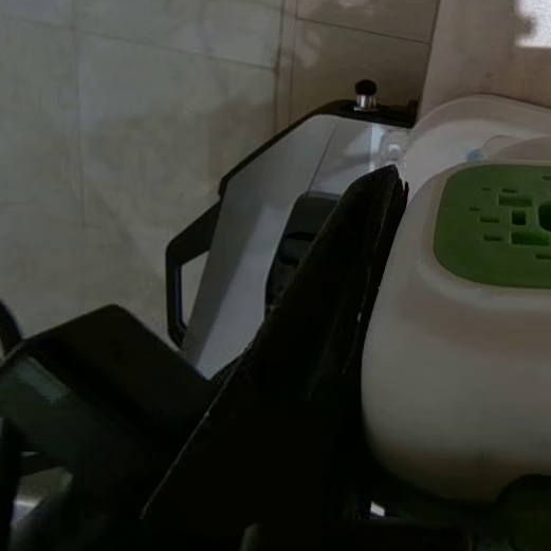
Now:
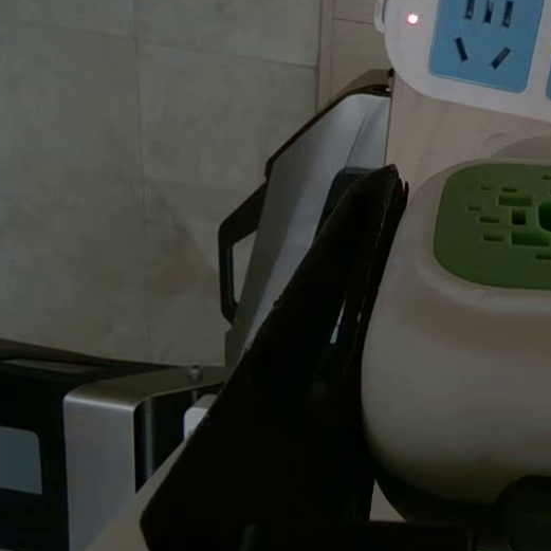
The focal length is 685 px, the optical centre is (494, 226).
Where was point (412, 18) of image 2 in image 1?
hidden
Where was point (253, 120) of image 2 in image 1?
[204, 121]
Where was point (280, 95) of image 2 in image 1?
[235, 97]
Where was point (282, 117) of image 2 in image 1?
[237, 120]
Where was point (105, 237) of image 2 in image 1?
[37, 239]
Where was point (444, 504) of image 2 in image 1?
on the gripper
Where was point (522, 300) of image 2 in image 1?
on the gripper
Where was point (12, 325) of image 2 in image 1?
out of view
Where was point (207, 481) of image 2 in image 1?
on the gripper
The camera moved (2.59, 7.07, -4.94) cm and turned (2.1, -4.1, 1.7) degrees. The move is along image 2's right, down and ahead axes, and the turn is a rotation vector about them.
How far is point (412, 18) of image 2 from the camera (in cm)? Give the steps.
In image 1: hidden, so can't triangulate
Depth ≈ 23.4 cm
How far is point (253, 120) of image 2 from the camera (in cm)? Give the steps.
In image 1: (204, 121)
Lens distortion: small
With the camera's turn undone = (204, 121) rotated by (-2.1, 4.1, -1.7) degrees = (259, 157)
Shift in y = 157 - 120 = 37 px
Pixels from centre = 157 - 226 = -69 px
Depth = (focal length · move down - pixels from centre · move ahead) / shift = (685 · 7.07 - (-69) · (-4.94)) / 37 = (4842.95 - 340.86) / 37 = 4502.09 / 37 = 121.7 cm
